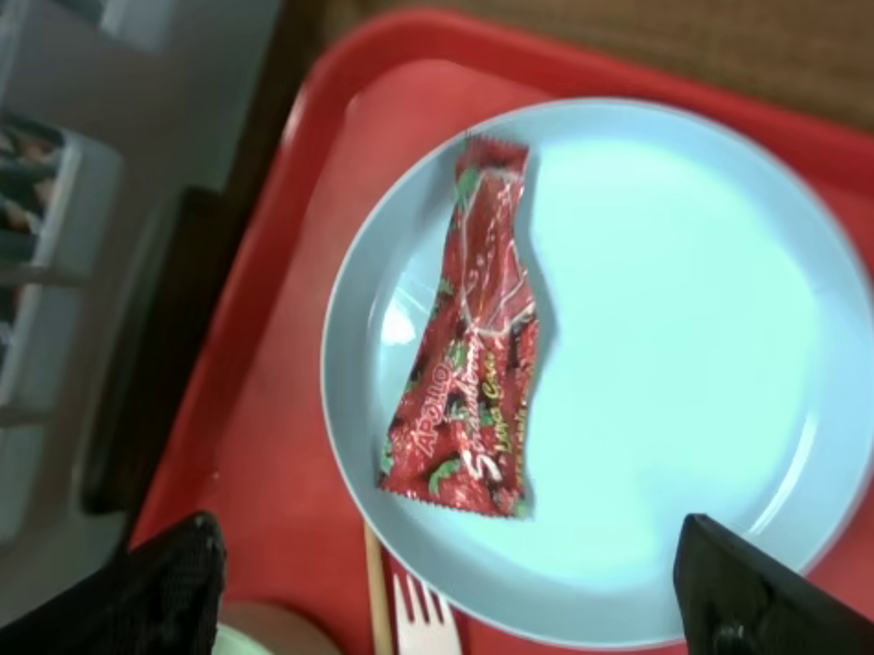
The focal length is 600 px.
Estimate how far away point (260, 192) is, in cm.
25.7
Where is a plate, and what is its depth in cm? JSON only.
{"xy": [709, 394], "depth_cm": 20.4}
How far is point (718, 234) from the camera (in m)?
0.202
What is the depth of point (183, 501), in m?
0.256
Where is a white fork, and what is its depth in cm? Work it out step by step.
Position in the image: (424, 630)
Edges: (396, 614), (451, 614)
Size in pixels = 451 - 396 = 55 px
Real size ≈ 2.2 cm
Distance from the camera = focal length · real size / size in pixels = 600 · 2.2 / 55 = 24.0 cm
